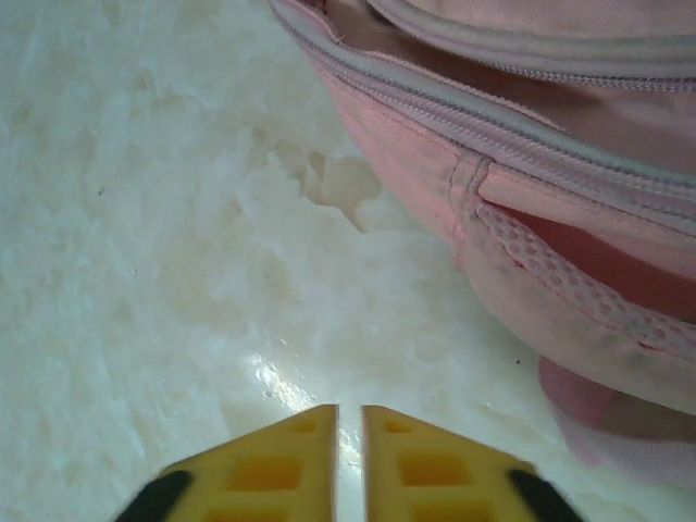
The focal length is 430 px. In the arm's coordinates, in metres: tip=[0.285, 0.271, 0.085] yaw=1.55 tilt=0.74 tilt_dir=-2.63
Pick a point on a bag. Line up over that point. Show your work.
Bag: pixel (527, 125)
Spot straight below the gripper: (432, 389)
Error right in the image ≈ 0.041 m
Error up in the image ≈ 0.062 m
Image right, in the arm's axes = (cos(yaw), sin(yaw)) = (cos(1.55), sin(1.55)) = (0.021, 1.000)
Image up, in the arm's axes = (-sin(yaw), cos(yaw)) = (-1.000, 0.021)
Move = error right · image right + error up · image up = 0.041 · (0.021, 1.000) + 0.062 · (-1.000, 0.021) = (-0.061, 0.042) m
New position = tip + move = (0.285, 0.271) + (-0.061, 0.042) = (0.224, 0.313) m
Length of the move = √((-0.061)² + 0.042²) = 0.074 m
Lined up to begin with (within 0.02 m)? 0.074 ≥ 0.02, so no
